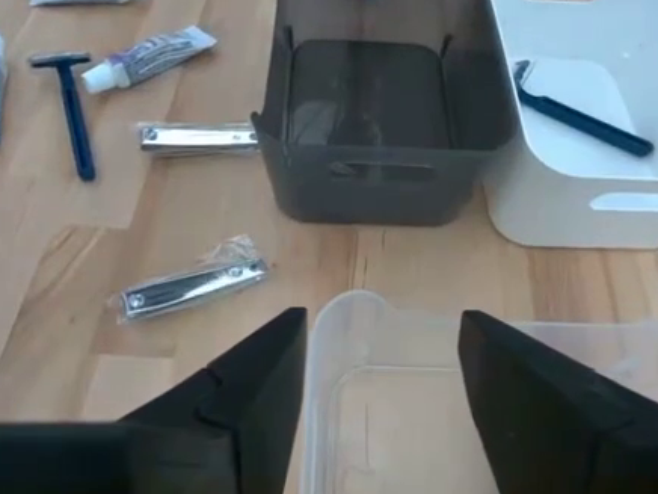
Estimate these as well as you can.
Say which is more distant from the camera: pixel (397, 458) or the dark razor at (586, 120).
Answer:
dark razor at (586, 120)
What is the depth value of pixel (319, 253) (inches)? Number only.
Answer:
11.9
